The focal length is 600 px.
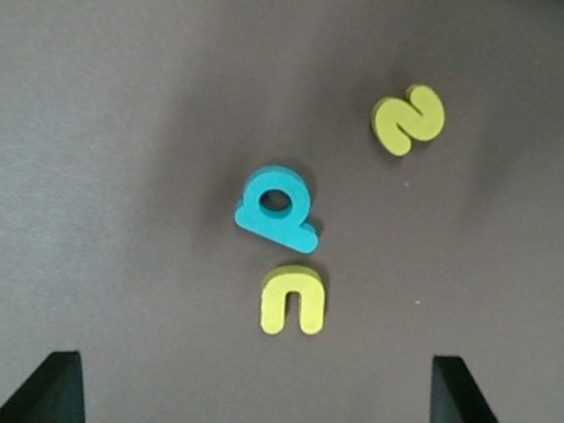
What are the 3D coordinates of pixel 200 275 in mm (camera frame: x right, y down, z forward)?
(-30, 23, 227)

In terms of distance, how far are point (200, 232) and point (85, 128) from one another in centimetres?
5.5

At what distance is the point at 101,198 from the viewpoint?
217 mm

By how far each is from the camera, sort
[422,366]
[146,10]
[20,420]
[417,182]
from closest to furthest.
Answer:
[20,420]
[146,10]
[417,182]
[422,366]

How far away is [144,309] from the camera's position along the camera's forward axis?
0.230m

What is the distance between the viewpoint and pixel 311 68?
0.206 metres

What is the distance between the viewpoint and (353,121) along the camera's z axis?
21.2 centimetres

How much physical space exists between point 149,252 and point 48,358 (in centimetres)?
7.9

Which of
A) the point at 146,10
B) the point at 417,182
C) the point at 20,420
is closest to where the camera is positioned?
the point at 20,420

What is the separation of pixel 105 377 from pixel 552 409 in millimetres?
182

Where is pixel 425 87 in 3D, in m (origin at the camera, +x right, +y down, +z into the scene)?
(0.050, -0.043, 0.203)

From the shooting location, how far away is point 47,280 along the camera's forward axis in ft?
0.738

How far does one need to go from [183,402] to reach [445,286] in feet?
0.367

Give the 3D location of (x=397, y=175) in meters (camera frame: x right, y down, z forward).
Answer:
(0.043, -0.014, 0.219)

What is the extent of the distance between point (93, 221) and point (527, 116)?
16.3 centimetres

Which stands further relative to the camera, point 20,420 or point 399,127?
point 399,127

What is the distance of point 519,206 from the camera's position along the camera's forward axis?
22.5 cm

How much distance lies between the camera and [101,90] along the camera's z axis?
0.673 ft

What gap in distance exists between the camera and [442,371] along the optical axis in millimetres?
140

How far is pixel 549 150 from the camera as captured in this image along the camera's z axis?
0.718 ft

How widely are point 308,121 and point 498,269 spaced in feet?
0.311

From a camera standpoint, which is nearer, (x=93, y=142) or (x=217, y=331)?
(x=93, y=142)

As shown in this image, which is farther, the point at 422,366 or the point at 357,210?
the point at 422,366
